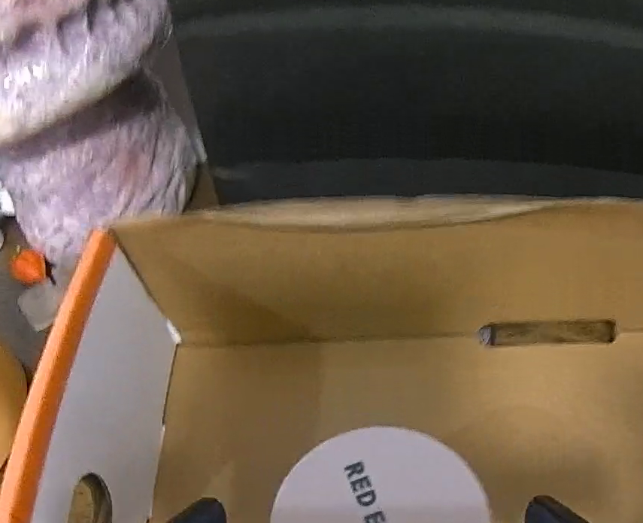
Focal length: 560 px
The distance from the camera to the point at (598, 301) is 198 millimeters.
From the viewpoint of this photo, the point at (77, 180) is 252 millimeters away.
The distance from the camera to the point at (499, 229) is 179 millimeters.
From the lens, the point at (391, 518) is about 125 millimeters away.
From the viewpoint of this photo, the point at (266, 161) is 212 millimeters away.
In camera coordinates, the point at (586, 113) has a depth of 173 millimeters.
